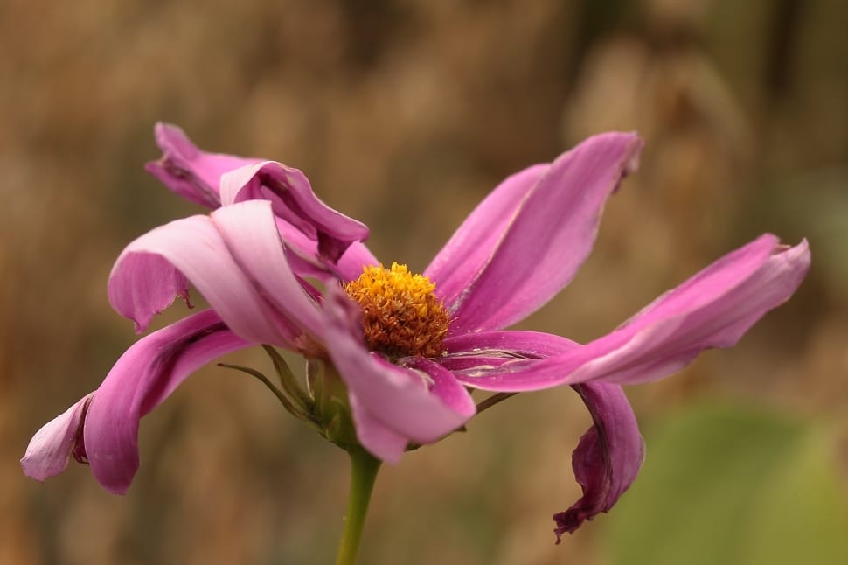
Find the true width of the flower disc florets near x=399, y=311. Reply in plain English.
Just about 11 mm.
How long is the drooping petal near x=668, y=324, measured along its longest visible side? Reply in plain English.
It comes to about 36 mm.
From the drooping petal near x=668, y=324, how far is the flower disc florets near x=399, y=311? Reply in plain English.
Best guess: 45 mm.
